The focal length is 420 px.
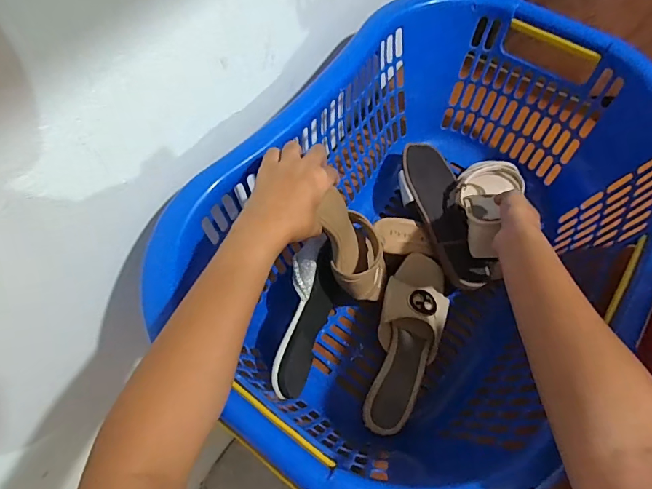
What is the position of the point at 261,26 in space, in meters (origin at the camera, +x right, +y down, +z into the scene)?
(-0.065, -0.223, 0.436)

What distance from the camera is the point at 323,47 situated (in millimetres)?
561

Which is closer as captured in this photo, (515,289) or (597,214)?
(515,289)

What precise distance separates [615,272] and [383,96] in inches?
14.94

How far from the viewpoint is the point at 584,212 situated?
1.834 ft

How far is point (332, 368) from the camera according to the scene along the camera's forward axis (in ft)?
1.802

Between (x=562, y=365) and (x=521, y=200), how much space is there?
0.655 ft

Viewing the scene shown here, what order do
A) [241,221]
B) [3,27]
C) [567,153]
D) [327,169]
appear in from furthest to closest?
1. [567,153]
2. [327,169]
3. [241,221]
4. [3,27]

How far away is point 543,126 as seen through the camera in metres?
0.610

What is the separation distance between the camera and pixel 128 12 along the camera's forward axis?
31.9cm

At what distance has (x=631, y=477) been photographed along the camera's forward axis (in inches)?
8.56

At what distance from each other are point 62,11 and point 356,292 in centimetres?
38.2

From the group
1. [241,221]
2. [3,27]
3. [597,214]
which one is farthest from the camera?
[597,214]

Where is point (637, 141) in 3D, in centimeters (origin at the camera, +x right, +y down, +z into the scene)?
(40.4, -13.3, 52.3)

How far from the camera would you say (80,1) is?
28.5 cm

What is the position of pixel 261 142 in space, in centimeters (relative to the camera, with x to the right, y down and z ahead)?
(-6.6, -10.6, 44.2)

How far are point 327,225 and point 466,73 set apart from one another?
1.203 ft

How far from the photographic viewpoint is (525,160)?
657mm

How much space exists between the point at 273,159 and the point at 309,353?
0.233 meters

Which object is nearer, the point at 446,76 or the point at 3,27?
the point at 3,27

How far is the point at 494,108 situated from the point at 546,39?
12.0 cm

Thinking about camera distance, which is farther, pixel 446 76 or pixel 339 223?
pixel 446 76

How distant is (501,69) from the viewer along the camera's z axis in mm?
597
